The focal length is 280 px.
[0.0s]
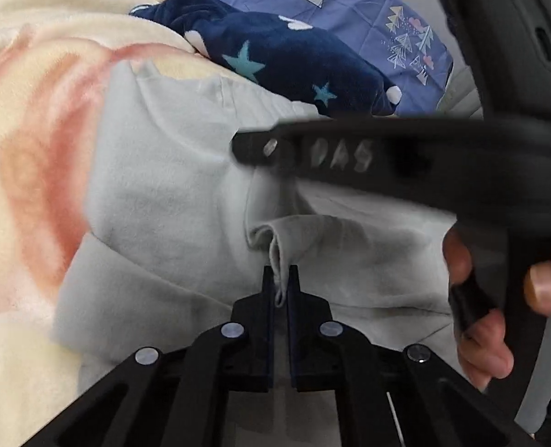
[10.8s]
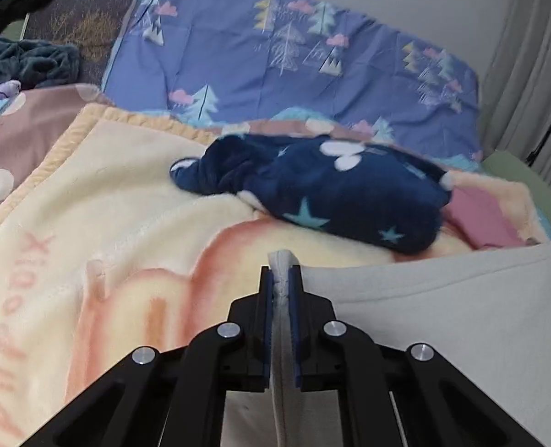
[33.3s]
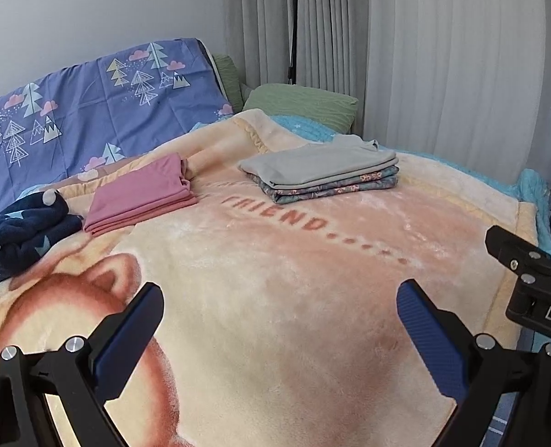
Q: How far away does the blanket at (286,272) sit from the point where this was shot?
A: ~0.329 metres
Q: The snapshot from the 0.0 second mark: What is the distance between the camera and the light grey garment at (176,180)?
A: ~0.121 metres
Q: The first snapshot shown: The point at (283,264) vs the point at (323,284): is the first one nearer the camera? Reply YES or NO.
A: YES
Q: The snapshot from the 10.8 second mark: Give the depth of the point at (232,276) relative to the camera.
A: ~0.220 metres
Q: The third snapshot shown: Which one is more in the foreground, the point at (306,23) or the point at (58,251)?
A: the point at (58,251)
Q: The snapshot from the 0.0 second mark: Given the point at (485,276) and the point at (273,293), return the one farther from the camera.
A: the point at (273,293)
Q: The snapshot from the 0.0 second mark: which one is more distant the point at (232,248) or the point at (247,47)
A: the point at (247,47)
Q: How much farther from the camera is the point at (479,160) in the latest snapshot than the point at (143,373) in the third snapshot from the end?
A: 0.633 metres
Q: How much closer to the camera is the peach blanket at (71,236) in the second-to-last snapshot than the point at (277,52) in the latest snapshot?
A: 0.932 metres
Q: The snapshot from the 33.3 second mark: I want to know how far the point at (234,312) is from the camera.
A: ~0.292 metres
